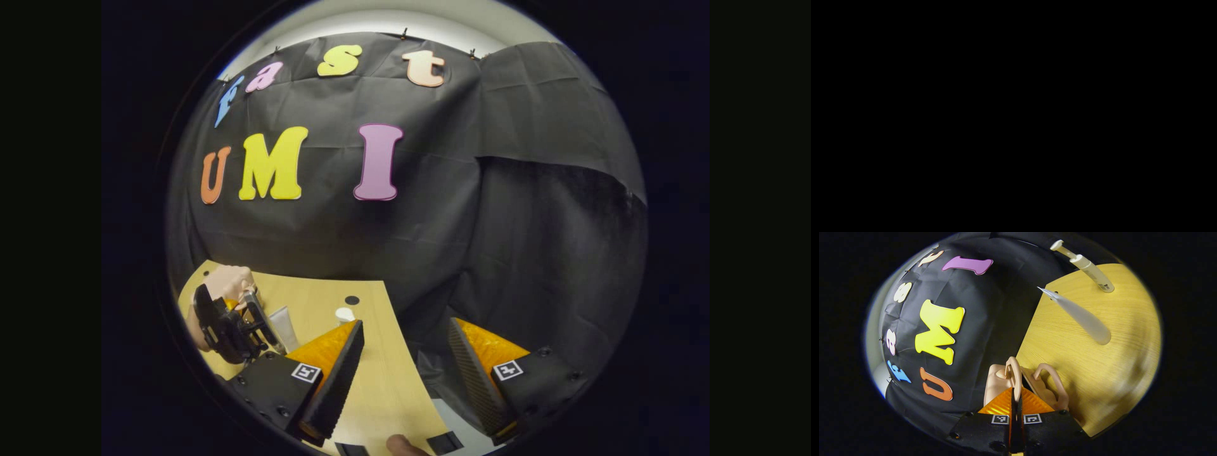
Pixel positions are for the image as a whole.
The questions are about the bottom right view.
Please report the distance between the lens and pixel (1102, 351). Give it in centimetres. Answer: 15.3 cm
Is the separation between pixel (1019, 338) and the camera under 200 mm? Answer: no
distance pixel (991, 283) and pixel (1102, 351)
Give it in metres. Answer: 0.534 m
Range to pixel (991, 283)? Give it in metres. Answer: 0.396 m
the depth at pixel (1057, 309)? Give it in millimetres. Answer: 337 mm
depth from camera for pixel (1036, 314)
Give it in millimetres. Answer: 488 mm
